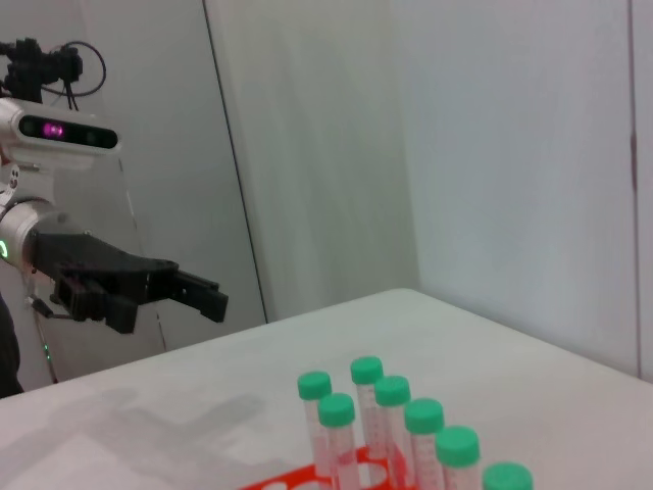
Pick the nearer of point column 501, row 371 and point column 161, row 342. Answer: point column 501, row 371
Pick the nearer of point column 180, row 361 and point column 537, row 47. Answer: point column 537, row 47
Pick the nearer of point column 92, row 77 and point column 164, row 439. Answer: point column 164, row 439
Can you tell how far point column 273, row 163 is from the camera? Answer: 71.9 inches
